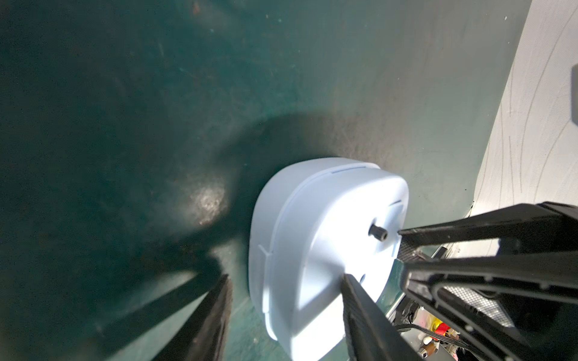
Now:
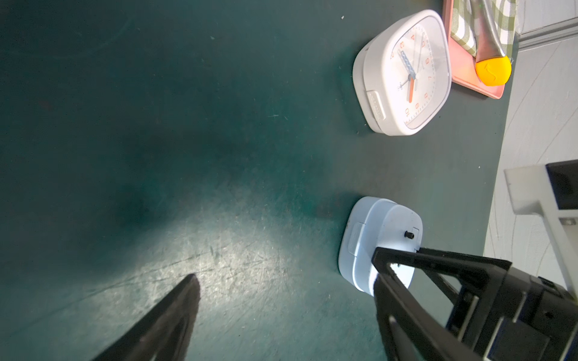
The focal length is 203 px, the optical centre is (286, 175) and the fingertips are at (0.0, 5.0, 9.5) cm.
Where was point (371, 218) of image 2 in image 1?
[281, 238]
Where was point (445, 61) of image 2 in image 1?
out of view
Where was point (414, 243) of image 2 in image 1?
[392, 241]
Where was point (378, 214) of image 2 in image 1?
[297, 225]
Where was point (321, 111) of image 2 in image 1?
out of view
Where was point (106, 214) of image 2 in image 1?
out of view
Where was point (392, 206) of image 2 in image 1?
[339, 195]
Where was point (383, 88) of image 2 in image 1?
out of view
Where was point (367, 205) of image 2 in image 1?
[280, 198]
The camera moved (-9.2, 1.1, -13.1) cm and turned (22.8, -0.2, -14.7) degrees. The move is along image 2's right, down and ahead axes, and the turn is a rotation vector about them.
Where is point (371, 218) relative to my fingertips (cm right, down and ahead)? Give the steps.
Match in image 1: (281, 238)
Lens distortion: small
Without the rotation = (281, 238) rotated by (-22.8, 0.2, 14.7) degrees = (249, 340)
Shift in x = 249 - 371 = -122 px
Pixels from centre = 249 - 286 = -37 px
Depth = (focal length * move right - pixels from centre * move ahead) / shift = (203 * (-9.2) - (-37) * (-13.1)) / (-122) = (-1867.6 - 484.7) / (-122) = -2352.3 / (-122) = 19.3 cm
Right of the camera ≈ 8.1 cm
Down from the camera ≈ 3.8 cm
Offset = (right, down, depth) - fingertips = (8.1, 3.8, 19.3) - (0.0, 5.0, 9.5) = (8.1, -1.2, 9.8) cm
Between the fingers? no
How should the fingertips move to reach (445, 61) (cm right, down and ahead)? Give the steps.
Match in image 1: out of view, so can't triangulate
Estimated depth ≈ 19.3 cm
Right of the camera ≈ 15.2 cm
Down from the camera ≈ -10.2 cm
Offset = (right, down, depth) - fingertips = (15.2, -10.2, 19.3) - (0.0, 5.0, 9.5) = (15.2, -15.2, 9.8) cm
Between the fingers? no
